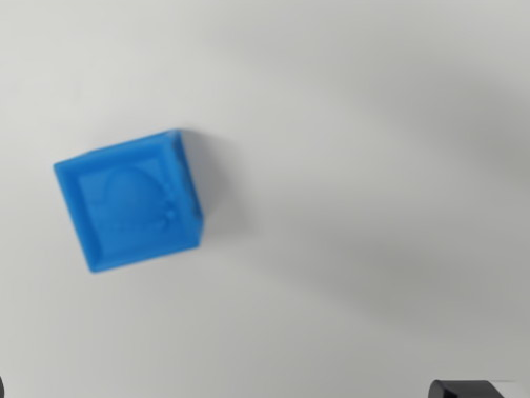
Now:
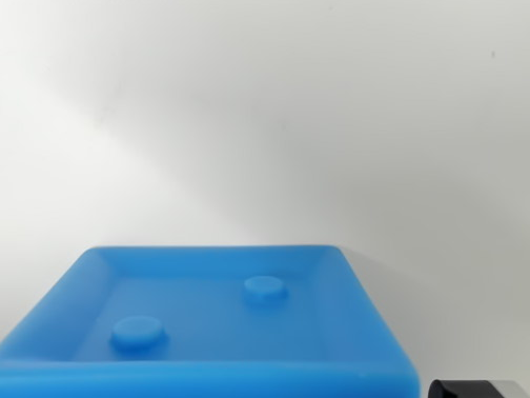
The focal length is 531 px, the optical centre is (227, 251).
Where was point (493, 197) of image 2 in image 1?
[229, 94]
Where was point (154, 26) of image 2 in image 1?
[87, 64]
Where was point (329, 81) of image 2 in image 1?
[154, 67]
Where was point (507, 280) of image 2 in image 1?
[246, 126]
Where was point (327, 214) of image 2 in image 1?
[170, 117]
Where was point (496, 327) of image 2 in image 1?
[250, 146]
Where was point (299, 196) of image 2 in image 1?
[157, 113]
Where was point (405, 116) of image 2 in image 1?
[185, 72]
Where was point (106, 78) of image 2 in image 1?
[75, 87]
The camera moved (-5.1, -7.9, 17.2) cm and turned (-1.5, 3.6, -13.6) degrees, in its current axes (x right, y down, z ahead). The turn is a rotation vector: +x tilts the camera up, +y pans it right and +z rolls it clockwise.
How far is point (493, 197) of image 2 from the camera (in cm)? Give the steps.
Same point in image 1: (229, 94)
Lens distortion: small
Corrected for the turn = (229, 94) rotated by (1.5, -3.6, 13.6) degrees = (235, 80)
Shift in x = 235 - 493 = -258 px
Pixels from centre = 235 - 227 = 8 px
Depth = (focal length * move right - pixels from centre * move ahead) / shift = (531 * (-5.1) - 8 * 17.2) / (-258) = (-2708.1 - 137.6) / (-258) = -2845.7 / (-258) = 11.0 cm
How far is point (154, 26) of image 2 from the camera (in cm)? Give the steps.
Same point in image 1: (87, 64)
Lens distortion: small
Corrected for the turn = (87, 64) rotated by (1.5, -3.6, 13.6) degrees = (101, 13)
Shift in x = 101 - 154 = -53 px
Pixels from centre = 101 - 227 = -126 px
Depth = (focal length * move right - pixels from centre * move ahead) / shift = (531 * (-5.1) - (-126) * 17.2) / (-53) = (-2708.1 - (-2167.2)) / (-53) = -540.9 / (-53) = 10.2 cm
